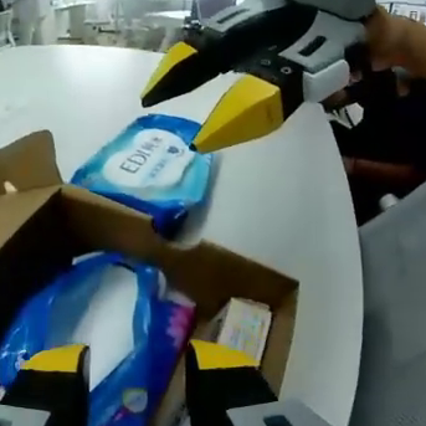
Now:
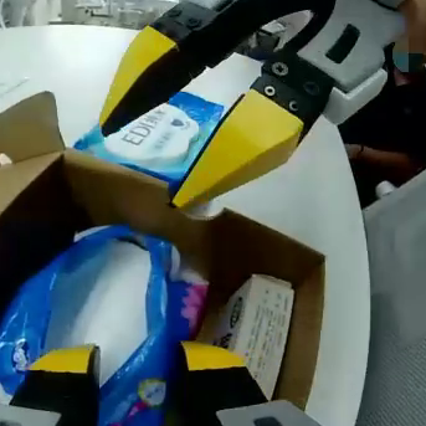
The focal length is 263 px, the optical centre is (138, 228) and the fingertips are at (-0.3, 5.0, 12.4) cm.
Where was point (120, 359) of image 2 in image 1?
[109, 367]
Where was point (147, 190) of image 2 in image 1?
[135, 223]
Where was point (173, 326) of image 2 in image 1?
[156, 342]
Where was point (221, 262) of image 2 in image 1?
[202, 287]
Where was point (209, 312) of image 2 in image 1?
[194, 331]
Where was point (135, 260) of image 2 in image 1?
[125, 283]
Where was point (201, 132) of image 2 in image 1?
[195, 157]
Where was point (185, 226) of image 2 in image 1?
[170, 255]
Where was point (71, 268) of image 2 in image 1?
[68, 289]
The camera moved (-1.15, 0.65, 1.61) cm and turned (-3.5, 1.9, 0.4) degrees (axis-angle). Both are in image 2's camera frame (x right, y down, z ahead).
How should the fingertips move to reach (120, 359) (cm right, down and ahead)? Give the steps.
Match in image 1: (109, 367)
Lens distortion: too large to triangulate
Depth ~ 11.4 cm
Right of the camera ~ -0.9 cm
Down from the camera ~ 6.2 cm
From the fingertips = (right, down, depth) - fingertips = (-0.9, 6.2, 11.4) - (-0.3, 5.0, 12.4) = (-0.6, 1.2, -1.0) cm
Would closing now pinch that exact spot? maybe
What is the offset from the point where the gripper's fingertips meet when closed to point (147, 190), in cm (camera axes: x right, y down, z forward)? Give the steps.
Match in image 1: (135, 223)
Lens distortion: small
With the camera's turn undone = (135, 223) rotated by (3.5, -1.9, -0.4) degrees = (126, 207)
Shift in x = 126 - 147 = -21 px
Pixels from centre = 126 - 138 = -12 px
Depth = (focal length * move right - pixels from centre * move ahead) / shift = (263 * (-1.15) - (-12) * 1.61) / (-21) = (-302.45 - (-19.32)) / (-21) = -283.13 / (-21) = 13.5 cm
Right of the camera = (x - centre x) * depth / focal length = (147 - 138) * 13.5 / 263 = 0.5 cm
Down from the camera = (y - centre y) * depth / focal length = (190 - 228) * 13.5 / 263 = -2.0 cm
From the fingertips = (right, down, depth) - fingertips = (0.5, -2.0, 13.5) - (-0.3, 5.0, 12.4) = (0.8, -7.0, 1.1) cm
Would closing now pinch that exact spot? no
